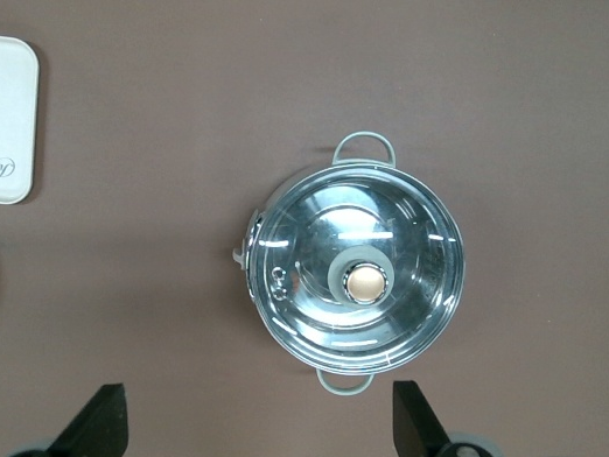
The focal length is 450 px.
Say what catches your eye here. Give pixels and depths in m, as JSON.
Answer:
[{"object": "lidded steel pot", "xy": [355, 278], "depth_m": 0.458}]

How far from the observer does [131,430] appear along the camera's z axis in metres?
0.657

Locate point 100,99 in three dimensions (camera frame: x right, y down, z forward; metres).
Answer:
(-0.277, -0.175, 0.601)

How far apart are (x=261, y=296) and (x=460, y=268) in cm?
23.1

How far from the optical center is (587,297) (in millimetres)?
667

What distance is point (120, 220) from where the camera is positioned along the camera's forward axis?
0.622m

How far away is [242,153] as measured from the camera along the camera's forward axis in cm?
62.0

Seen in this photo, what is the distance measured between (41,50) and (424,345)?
0.625 metres

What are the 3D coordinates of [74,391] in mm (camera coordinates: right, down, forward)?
(-337, 238, 646)

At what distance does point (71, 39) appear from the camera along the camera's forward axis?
1.936 ft

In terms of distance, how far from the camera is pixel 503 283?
65.9 centimetres

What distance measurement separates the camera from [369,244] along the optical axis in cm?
60.2

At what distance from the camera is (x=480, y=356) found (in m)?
0.669

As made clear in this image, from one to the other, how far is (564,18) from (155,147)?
585mm

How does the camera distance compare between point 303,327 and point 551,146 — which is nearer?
point 303,327

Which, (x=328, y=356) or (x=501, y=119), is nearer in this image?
(x=328, y=356)

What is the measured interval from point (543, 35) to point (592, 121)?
0.138 metres
